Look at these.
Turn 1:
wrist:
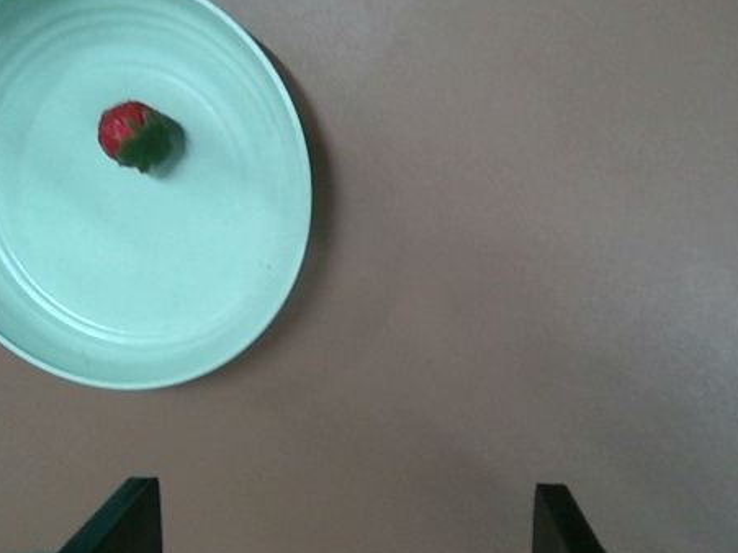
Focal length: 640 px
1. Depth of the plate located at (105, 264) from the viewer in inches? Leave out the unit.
13.0
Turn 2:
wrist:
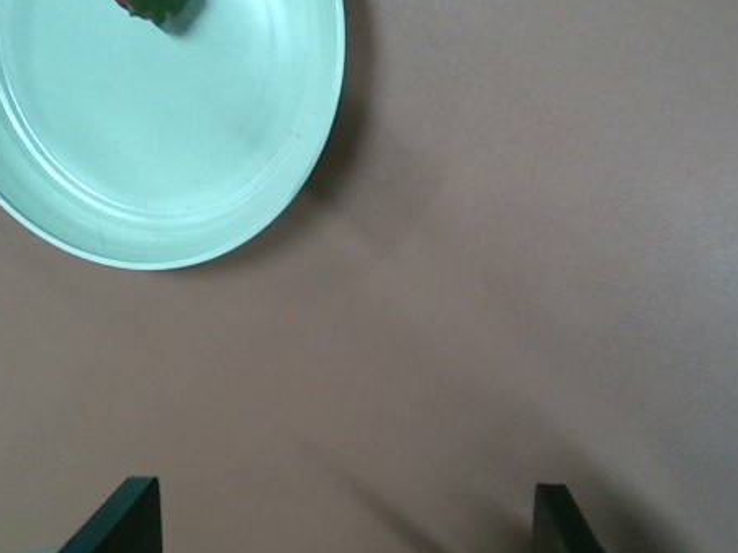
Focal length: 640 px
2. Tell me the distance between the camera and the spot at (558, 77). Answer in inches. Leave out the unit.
10.0
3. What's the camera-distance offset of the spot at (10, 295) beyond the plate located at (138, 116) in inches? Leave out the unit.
1.9
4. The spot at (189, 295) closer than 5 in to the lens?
No
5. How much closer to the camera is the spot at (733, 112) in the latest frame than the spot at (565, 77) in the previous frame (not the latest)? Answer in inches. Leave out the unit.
1.8
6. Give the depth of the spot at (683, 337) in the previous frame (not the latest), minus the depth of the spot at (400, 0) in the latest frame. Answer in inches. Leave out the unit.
1.7
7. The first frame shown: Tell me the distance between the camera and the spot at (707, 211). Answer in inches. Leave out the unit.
11.5
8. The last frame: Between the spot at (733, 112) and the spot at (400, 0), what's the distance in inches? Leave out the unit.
5.5
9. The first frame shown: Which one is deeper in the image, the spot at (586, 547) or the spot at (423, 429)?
spot at (423, 429)
